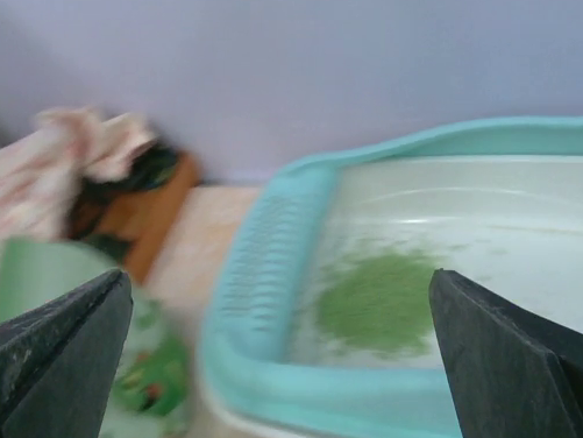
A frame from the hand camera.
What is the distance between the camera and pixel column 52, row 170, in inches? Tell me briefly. Pixel column 52, row 170 is at a depth of 27.9 in.
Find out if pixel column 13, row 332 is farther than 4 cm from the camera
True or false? True
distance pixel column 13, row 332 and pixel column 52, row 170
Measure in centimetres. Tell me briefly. The real-world distance between pixel column 13, row 332 and pixel column 52, row 170 is approximately 68.2 cm.
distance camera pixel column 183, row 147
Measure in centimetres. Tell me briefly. Measured from the camera, pixel column 183, row 147 is 79.6 cm away.
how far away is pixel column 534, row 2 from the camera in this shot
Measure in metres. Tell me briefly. From the viewpoint of this photo, pixel column 534, row 2 is 0.462 m away.
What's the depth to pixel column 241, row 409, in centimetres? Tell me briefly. Measured from the camera, pixel column 241, row 409 is 44.1 cm away.
